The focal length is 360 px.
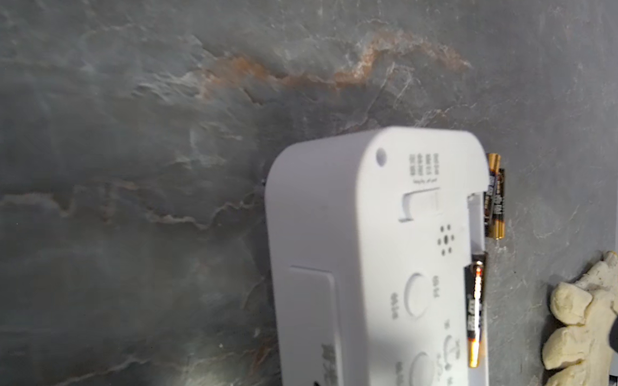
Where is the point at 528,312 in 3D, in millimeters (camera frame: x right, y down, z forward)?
(182, 93, 283)

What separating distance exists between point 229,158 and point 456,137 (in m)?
0.072

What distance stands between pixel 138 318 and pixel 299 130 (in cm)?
7.8

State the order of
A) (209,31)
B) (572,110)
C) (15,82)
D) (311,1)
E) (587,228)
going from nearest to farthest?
(15,82) → (209,31) → (311,1) → (572,110) → (587,228)

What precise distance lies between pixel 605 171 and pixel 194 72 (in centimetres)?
56.6

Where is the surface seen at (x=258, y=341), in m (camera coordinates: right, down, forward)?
(-0.017, 0.047, 0.121)

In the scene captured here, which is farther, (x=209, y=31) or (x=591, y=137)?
(x=591, y=137)

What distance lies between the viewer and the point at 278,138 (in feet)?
0.427

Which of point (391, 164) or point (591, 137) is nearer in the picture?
point (391, 164)

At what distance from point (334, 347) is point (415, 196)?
45 millimetres

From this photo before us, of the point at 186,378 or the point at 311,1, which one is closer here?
the point at 186,378

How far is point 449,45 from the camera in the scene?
0.681 feet

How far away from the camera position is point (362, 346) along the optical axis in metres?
0.089

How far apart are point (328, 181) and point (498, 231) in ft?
0.592

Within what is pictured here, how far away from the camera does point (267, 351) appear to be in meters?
0.123

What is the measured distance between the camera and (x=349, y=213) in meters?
0.088

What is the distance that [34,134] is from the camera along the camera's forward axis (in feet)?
0.288

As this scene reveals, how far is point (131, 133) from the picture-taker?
3.96 inches

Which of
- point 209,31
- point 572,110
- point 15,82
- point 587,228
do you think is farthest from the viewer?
point 587,228

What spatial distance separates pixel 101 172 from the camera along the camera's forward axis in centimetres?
9.5

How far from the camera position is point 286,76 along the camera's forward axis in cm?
13.4

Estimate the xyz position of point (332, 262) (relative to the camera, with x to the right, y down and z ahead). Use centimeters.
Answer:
(0.6, 1.7, 9.4)

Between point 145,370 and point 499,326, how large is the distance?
0.237m
